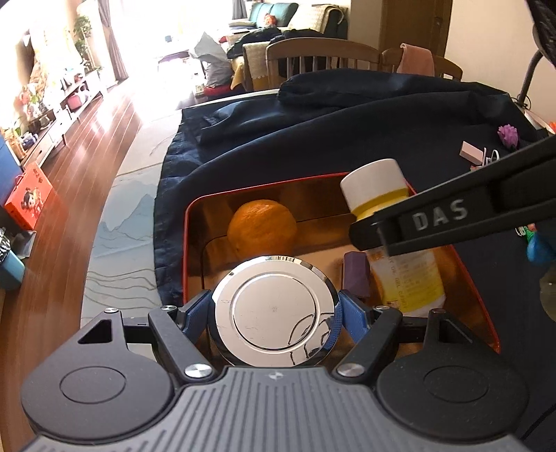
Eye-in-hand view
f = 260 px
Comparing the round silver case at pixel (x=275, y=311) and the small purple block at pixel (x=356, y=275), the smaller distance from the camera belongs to the round silver case.
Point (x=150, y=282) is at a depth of twenty-two centimetres.
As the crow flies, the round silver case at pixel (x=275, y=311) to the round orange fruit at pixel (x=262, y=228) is seven centimetres.
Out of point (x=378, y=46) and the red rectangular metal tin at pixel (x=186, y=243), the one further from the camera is point (x=378, y=46).
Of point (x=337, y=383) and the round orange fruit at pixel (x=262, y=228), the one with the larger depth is the round orange fruit at pixel (x=262, y=228).
